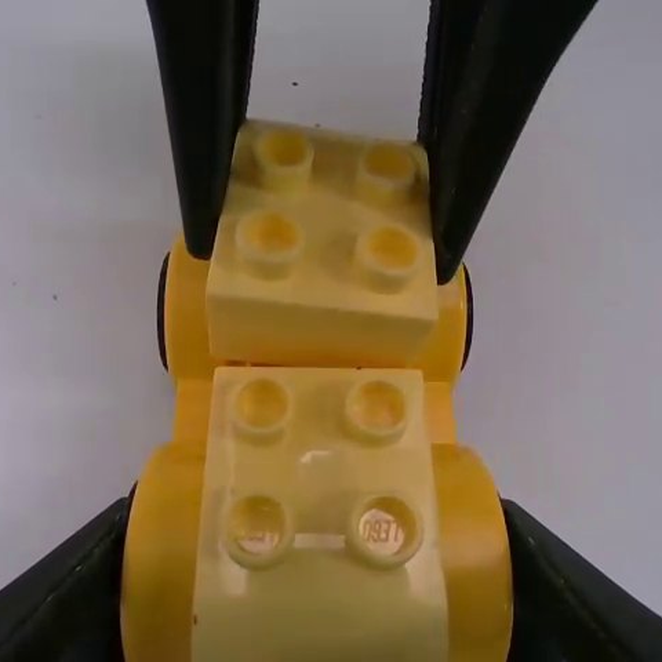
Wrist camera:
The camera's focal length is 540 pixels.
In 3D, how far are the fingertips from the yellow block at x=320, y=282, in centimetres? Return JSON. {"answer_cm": 4.5}
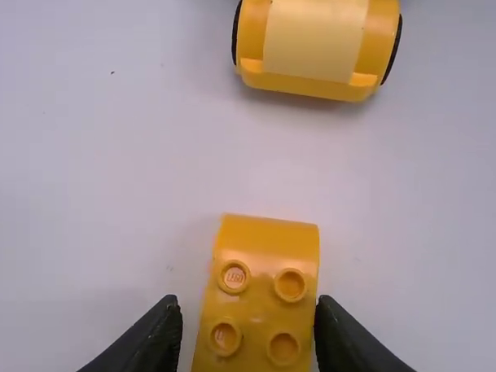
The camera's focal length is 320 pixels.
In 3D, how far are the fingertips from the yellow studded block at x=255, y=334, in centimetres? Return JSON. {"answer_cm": 0.9}
